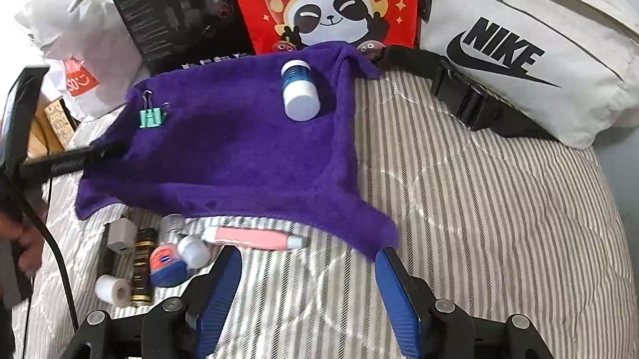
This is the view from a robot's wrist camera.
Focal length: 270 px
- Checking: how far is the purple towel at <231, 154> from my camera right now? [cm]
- 28.1 cm
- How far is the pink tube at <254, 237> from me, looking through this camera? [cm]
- 21.5 cm
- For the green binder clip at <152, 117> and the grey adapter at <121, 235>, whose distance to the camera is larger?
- the green binder clip
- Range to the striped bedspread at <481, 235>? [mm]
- 190 mm
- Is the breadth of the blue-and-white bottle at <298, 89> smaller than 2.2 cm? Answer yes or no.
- no
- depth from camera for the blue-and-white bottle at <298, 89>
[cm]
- 26.8 cm
